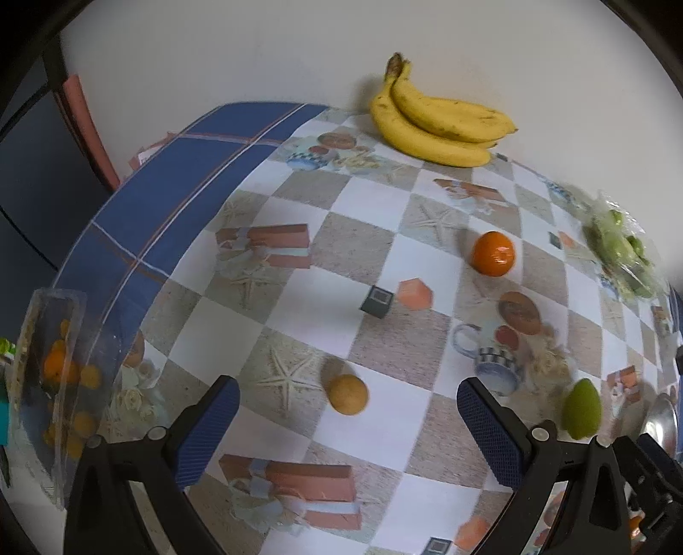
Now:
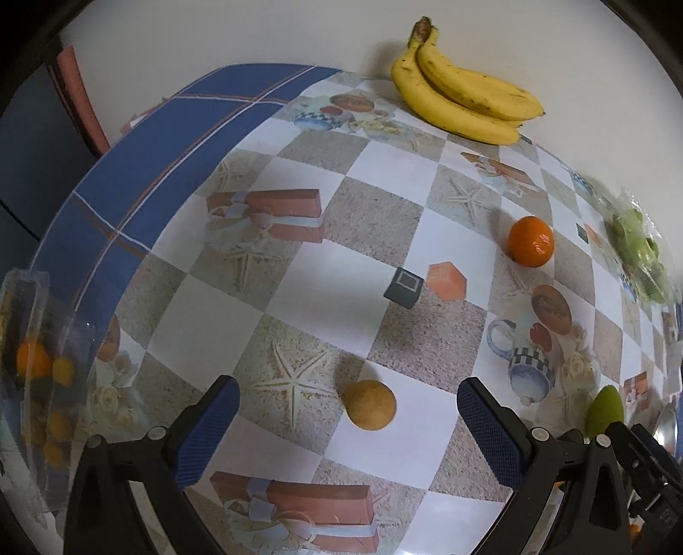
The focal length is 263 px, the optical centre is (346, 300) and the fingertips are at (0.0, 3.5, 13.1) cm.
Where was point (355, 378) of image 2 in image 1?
[337, 375]
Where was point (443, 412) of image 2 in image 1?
[413, 403]
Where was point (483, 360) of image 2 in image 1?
[449, 359]
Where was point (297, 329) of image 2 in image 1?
[291, 337]
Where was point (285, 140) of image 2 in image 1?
[279, 181]
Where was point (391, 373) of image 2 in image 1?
[367, 371]
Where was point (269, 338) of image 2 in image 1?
[269, 345]
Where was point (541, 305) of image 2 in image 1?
[508, 309]
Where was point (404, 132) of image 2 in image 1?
[382, 165]
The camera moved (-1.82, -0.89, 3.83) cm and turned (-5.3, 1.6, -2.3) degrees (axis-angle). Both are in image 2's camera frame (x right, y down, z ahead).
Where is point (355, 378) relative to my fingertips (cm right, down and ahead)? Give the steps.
Same point in image 1: (337, 375)
Lens distortion: small
With the camera's turn undone = (337, 375) rotated by (5.3, -1.6, 2.3) degrees = (327, 349)
Shift in y = 349 - 378 = -29 px
Pixels from centre = 349 - 300 = 49 px
Depth = (focal length × move down - pixels from centre × move ahead) / shift = (263 × (-0.89) - 49 × 3.83) / (-29) = (-234.07 - 187.67) / (-29) = -421.74 / (-29) = 14.5 cm
Right of the camera ≈ 0.5 cm
Down from the camera ≈ 4.5 cm
From the fingertips = (right, down, depth) - fingertips = (0.5, 4.5, 14.5) - (0.0, 3.5, 13.1) = (0.5, 1.0, 1.4) cm
Between the fingers? maybe
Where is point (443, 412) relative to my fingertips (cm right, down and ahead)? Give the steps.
Same point in image 1: (413, 403)
Lens distortion: too large to triangulate
Estimated depth ≈ 13.8 cm
Right of the camera ≈ 5.7 cm
Down from the camera ≈ 6.6 cm
From the fingertips = (right, down, depth) - fingertips = (5.7, 6.6, 13.8) - (0.0, 3.5, 13.1) = (5.7, 3.1, 0.7) cm
Between the fingers? no
